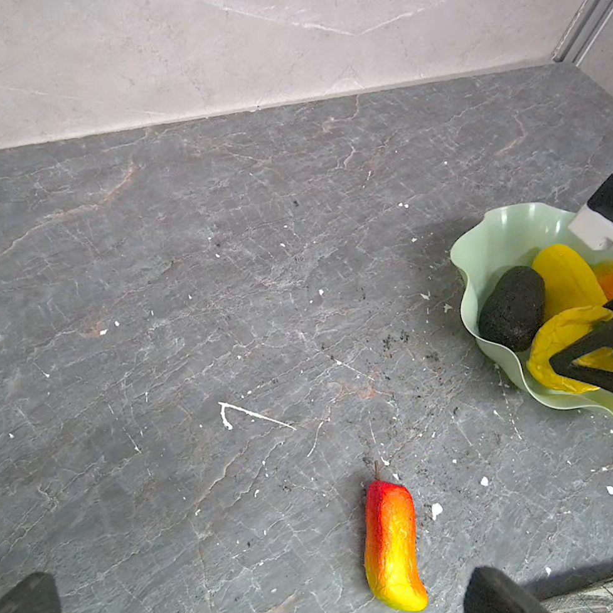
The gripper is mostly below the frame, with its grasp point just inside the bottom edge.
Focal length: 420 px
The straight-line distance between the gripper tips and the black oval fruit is 39.0 centimetres.
